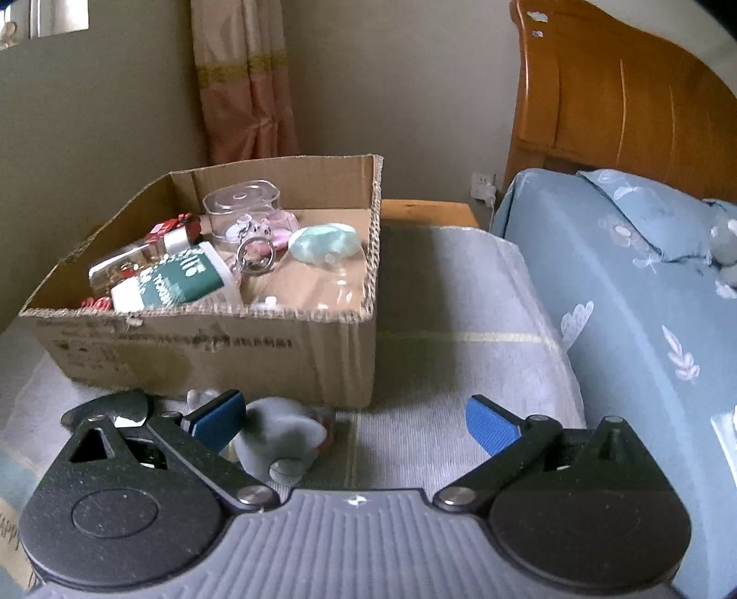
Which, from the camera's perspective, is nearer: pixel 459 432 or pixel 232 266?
pixel 459 432

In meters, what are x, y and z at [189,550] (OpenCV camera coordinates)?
(-0.026, 0.036, 0.038)

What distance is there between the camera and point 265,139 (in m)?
0.77

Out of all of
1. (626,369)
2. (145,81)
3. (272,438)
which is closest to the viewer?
(272,438)

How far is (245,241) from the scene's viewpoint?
268 millimetres

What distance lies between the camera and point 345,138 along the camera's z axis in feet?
3.39

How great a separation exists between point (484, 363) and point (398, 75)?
1026mm

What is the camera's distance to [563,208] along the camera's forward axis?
664 millimetres

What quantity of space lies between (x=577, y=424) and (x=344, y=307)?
180mm

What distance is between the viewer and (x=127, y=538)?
0.04 m

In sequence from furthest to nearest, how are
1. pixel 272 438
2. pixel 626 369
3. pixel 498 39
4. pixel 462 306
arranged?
1. pixel 498 39
2. pixel 626 369
3. pixel 462 306
4. pixel 272 438

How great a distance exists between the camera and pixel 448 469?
171 mm

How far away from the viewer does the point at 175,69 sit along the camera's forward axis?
576 millimetres

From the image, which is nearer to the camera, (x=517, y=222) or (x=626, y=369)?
(x=626, y=369)

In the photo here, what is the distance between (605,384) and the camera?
446 millimetres

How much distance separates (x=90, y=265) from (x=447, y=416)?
0.31 meters

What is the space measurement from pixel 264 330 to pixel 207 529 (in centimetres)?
10.9

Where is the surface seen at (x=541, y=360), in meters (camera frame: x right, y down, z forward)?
(0.132, 0.031, 0.223)

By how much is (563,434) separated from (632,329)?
48.4cm

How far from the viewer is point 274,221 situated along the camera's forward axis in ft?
0.91

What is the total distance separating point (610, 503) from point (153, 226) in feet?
1.34

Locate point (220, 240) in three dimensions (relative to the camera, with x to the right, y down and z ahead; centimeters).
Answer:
(-12.9, -7.1, 29.5)

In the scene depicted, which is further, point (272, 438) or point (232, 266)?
point (232, 266)
